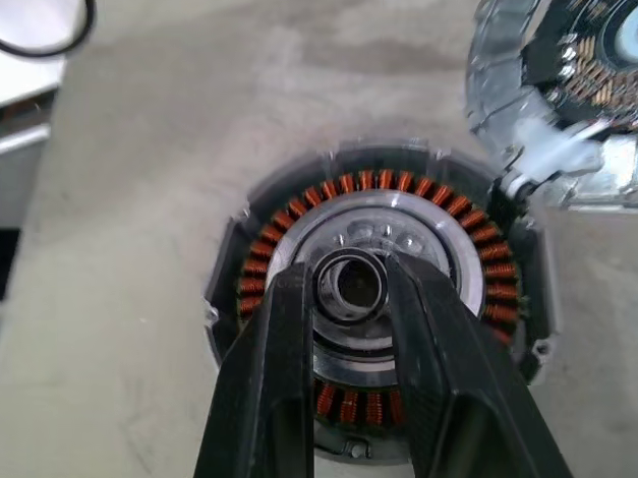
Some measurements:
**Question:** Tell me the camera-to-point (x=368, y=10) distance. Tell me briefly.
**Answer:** That's 18.8 centimeters.

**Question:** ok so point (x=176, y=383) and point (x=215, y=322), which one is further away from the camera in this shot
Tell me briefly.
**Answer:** It's point (x=176, y=383).

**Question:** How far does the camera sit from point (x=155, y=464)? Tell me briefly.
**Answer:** Its depth is about 10.4 centimeters.

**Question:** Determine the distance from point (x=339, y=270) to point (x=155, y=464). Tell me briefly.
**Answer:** Roughly 7.0 centimeters in a straight line.

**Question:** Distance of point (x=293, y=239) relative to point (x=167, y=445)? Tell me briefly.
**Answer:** 6.5 centimeters

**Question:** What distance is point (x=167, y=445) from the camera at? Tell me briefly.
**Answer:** Point (x=167, y=445) sits about 10.5 centimeters away.

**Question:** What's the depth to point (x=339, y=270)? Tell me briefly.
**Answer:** Estimated at 10.1 centimeters.

